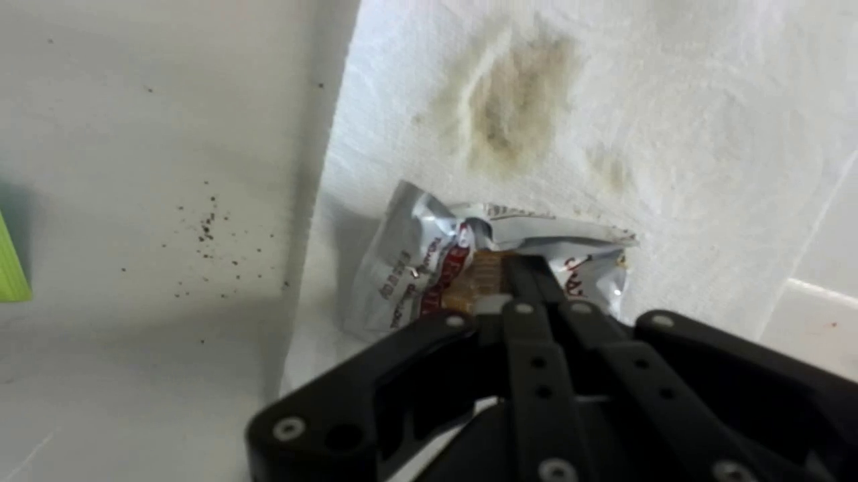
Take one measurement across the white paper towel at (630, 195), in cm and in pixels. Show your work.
Actual span ~ 18.8 cm
Edges: (318, 195), (831, 195)
Span in pixels = 831 - 318 = 513 px
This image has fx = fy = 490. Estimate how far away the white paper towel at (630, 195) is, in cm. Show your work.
Distance = focal length * actual span / span in pixels = 490 * 18.8 / 513 = 18.0 cm
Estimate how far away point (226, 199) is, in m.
0.167
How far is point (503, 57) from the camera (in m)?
0.161
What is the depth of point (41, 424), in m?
0.186
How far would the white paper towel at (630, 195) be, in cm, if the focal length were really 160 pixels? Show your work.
Distance = focal length * actual span / span in pixels = 160 * 18.8 / 513 = 5.9 cm
